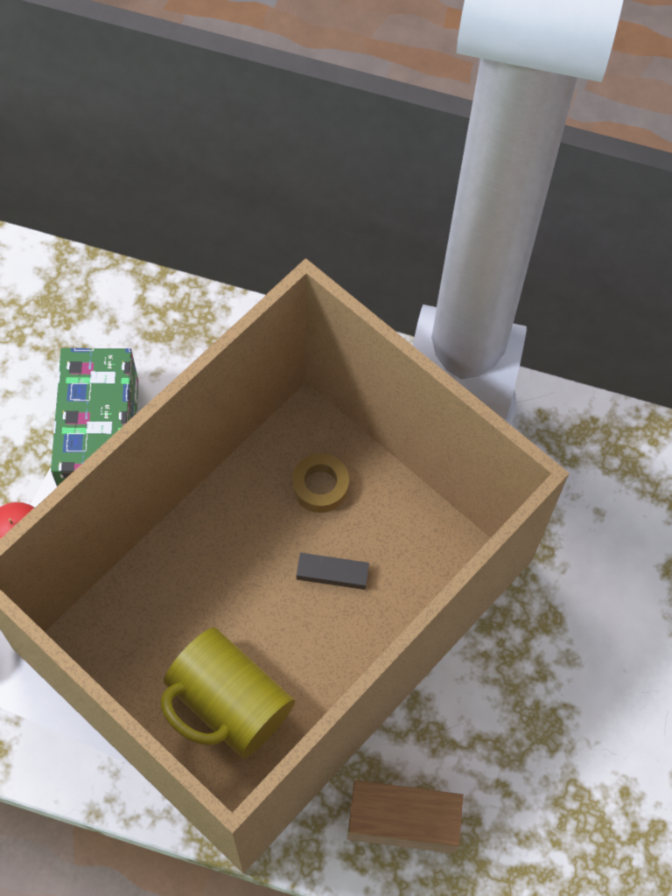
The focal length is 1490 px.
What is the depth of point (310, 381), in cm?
149.4
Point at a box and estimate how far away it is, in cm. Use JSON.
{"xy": [91, 403], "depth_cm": 141.2}
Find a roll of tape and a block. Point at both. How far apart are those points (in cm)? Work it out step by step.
Roll of tape: at (325, 466), depth ≈ 145.1 cm
Block: at (332, 570), depth ≈ 140.8 cm
Gap in the image plane ≈ 9.8 cm
Depth gap = 145.1 − 140.8 = 4.3 cm
Straight-line distance = √(gap in the image plane² + depth gap²) = √(9.8² + 4.3²) = 10.7 cm
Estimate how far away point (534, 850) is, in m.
1.32
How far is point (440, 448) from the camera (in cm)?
136.9
